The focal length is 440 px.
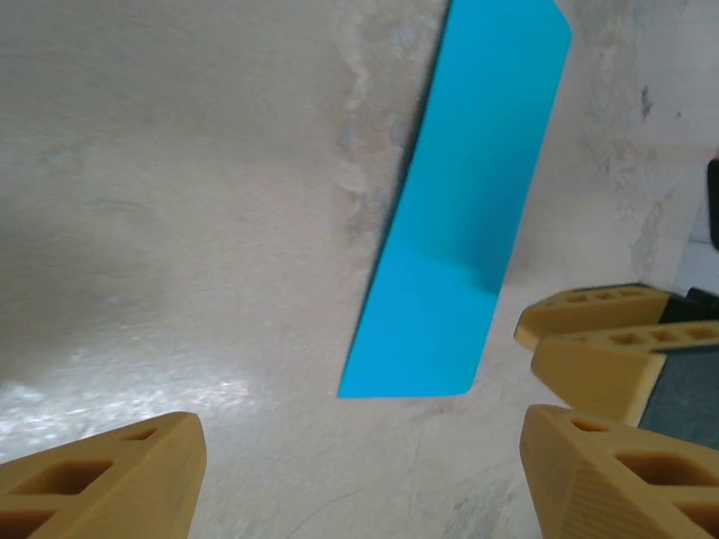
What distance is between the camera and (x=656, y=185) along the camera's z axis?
0.418 metres

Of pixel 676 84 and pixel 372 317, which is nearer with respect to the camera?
pixel 372 317

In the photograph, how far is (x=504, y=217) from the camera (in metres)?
0.235

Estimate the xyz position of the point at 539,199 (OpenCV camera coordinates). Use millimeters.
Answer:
(109, -40, 258)

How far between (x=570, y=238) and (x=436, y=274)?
151 mm

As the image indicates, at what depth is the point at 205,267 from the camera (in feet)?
0.413

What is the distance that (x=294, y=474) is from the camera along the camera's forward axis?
17.2cm

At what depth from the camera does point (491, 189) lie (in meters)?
0.219

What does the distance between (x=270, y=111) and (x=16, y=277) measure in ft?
0.251

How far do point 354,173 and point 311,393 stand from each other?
3.32 inches

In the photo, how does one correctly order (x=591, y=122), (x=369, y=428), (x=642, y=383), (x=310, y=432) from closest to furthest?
(x=642, y=383) → (x=310, y=432) → (x=369, y=428) → (x=591, y=122)

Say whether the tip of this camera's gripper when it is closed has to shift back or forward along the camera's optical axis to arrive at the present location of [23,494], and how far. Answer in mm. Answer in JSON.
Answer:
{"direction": "back", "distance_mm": 32}

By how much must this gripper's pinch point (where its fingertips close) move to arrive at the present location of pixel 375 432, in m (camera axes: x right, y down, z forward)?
(0.009, 0.043, 0.109)

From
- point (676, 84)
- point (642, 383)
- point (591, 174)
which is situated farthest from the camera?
point (676, 84)

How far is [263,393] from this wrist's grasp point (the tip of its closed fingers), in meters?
0.068

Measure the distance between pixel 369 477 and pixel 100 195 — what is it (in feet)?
0.562

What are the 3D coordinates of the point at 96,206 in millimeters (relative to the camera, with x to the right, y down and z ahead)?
(-62, -14, 103)

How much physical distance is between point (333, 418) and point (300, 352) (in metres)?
0.040

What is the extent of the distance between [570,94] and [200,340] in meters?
0.243

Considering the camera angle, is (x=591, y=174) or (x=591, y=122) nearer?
(x=591, y=122)

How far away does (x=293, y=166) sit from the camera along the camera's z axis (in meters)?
0.138

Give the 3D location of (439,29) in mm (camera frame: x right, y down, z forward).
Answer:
(33, -91, 167)

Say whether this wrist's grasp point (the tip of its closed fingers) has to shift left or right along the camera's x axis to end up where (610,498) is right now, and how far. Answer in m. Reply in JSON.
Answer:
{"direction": "right", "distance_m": 0.036}

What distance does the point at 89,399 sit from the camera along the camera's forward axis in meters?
0.113

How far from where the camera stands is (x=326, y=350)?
0.168 meters

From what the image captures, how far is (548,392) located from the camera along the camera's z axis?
350 millimetres

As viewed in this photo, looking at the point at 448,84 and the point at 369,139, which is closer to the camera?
the point at 369,139
